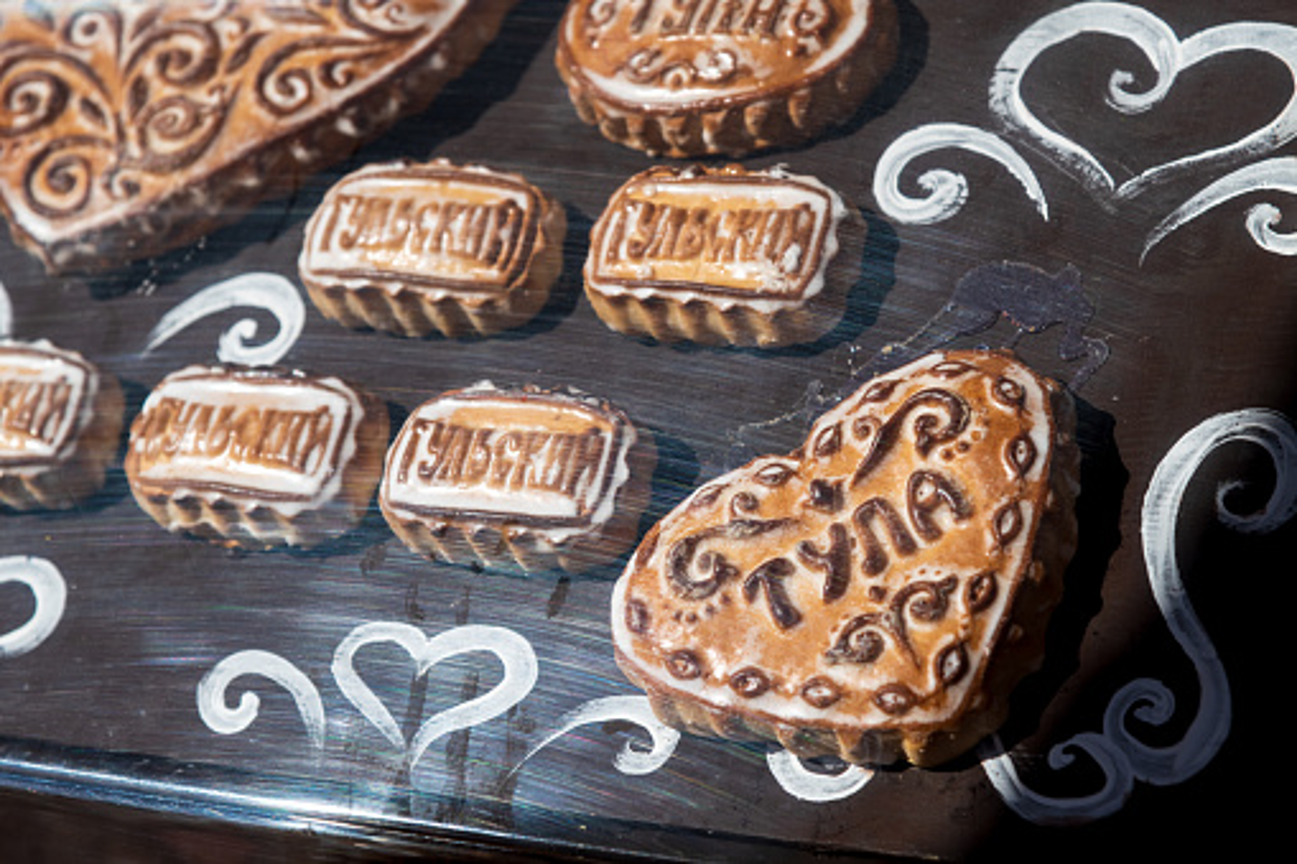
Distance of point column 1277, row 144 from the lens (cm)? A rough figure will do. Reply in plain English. About 57 cm from the camera.
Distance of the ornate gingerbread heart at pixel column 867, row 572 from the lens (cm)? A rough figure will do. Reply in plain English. About 53 cm from the camera.
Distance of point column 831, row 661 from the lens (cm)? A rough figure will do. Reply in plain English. About 53 cm from the camera.
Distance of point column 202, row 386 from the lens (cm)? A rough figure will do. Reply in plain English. About 65 cm from the camera.
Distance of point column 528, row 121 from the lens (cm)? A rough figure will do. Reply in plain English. About 67 cm from the camera.
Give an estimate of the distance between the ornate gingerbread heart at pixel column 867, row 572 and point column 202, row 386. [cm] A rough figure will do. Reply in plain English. Approximately 24 cm.
